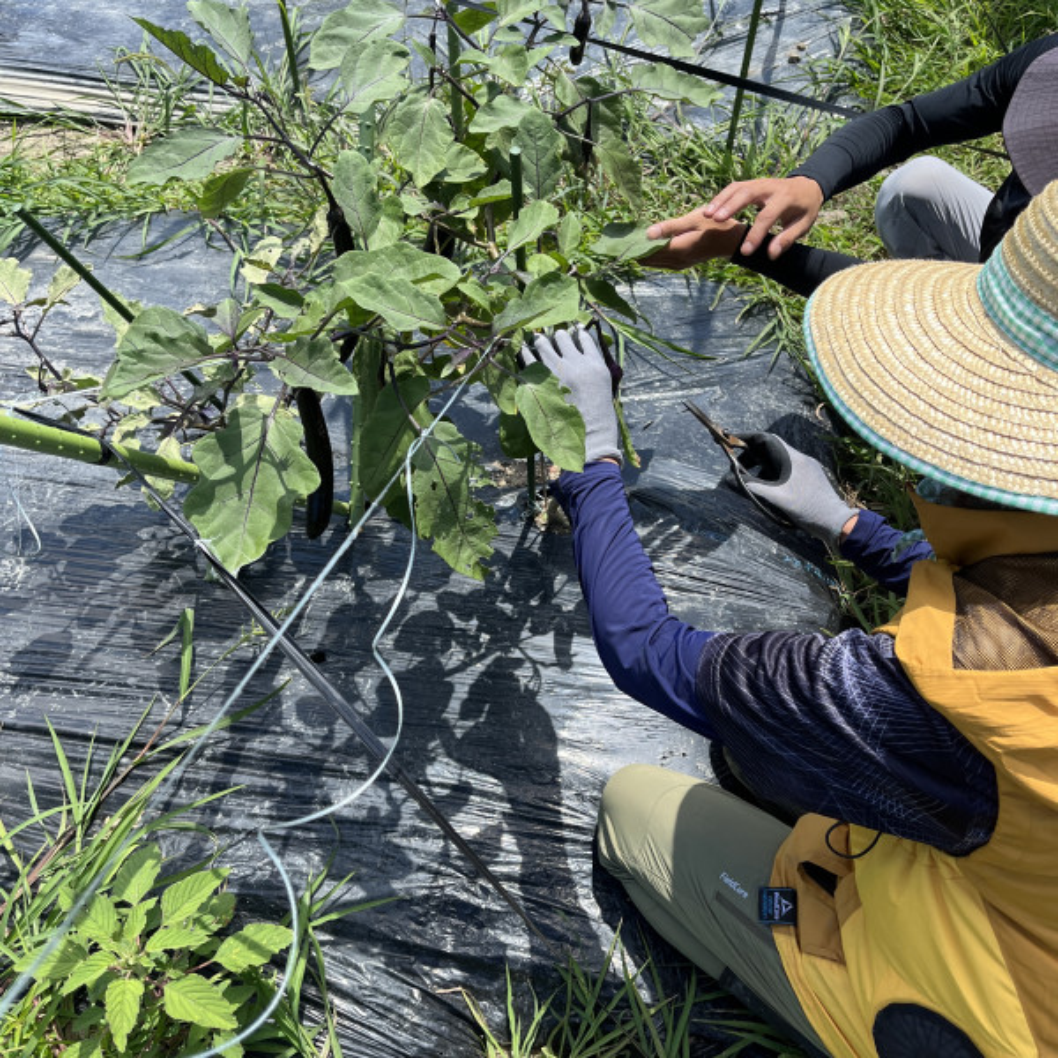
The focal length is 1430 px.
[request] How wide is the pruning shears from the gripper's point of view?
[reply] Roughly 0.06 m
[request] Let me know the length of the pruning shears.
[reply] Roughly 0.21 m
[request] Of the gray glove at x=582, y=387 and the pruning shears, which lies nearer to the camera?
[reply] The gray glove
[request] From the pruning shears at x=745, y=464, how far is the gray glove at x=582, y=387?
[reply] Roughly 0.42 m
